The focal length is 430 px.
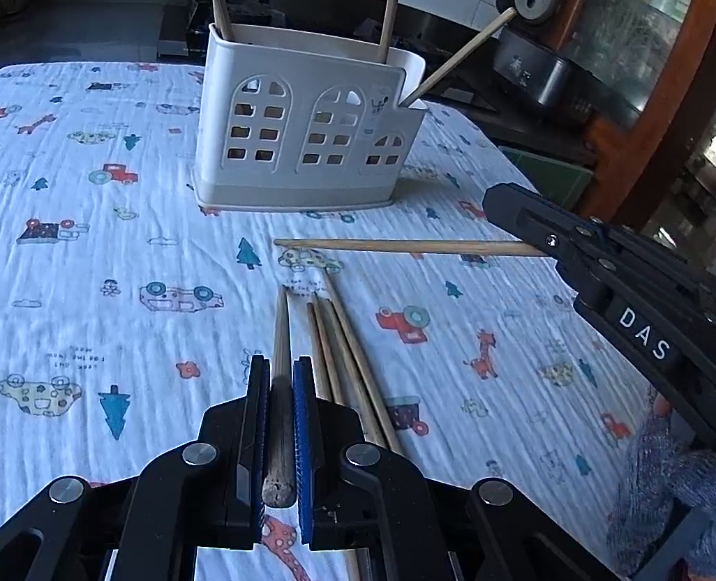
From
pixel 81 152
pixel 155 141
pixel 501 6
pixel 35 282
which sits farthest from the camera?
pixel 501 6

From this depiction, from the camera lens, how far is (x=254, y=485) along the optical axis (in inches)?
2.74

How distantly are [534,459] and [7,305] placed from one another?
14.66 inches

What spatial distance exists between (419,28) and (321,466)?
4.417 feet

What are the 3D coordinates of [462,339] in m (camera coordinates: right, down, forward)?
(0.083, 0.039, 0.331)

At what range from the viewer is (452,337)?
32.8cm

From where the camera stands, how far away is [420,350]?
308 millimetres

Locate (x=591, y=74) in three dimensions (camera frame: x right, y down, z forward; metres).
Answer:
(0.655, -0.548, 0.927)

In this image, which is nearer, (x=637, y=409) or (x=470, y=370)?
(x=470, y=370)

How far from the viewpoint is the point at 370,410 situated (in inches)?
10.02

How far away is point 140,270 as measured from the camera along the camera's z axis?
27.0 cm

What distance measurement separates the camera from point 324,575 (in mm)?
184

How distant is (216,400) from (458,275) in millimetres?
242

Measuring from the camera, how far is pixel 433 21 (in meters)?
1.118

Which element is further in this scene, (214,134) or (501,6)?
(501,6)

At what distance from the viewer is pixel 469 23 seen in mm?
1171

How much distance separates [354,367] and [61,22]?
0.902m

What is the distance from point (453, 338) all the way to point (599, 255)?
0.196m

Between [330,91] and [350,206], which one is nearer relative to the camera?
[330,91]

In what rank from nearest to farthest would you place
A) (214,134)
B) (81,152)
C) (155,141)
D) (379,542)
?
(379,542)
(214,134)
(81,152)
(155,141)

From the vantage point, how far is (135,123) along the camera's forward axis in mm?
392

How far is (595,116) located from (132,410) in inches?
51.09

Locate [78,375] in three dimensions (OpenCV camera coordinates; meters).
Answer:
(-0.156, 0.052, 0.204)
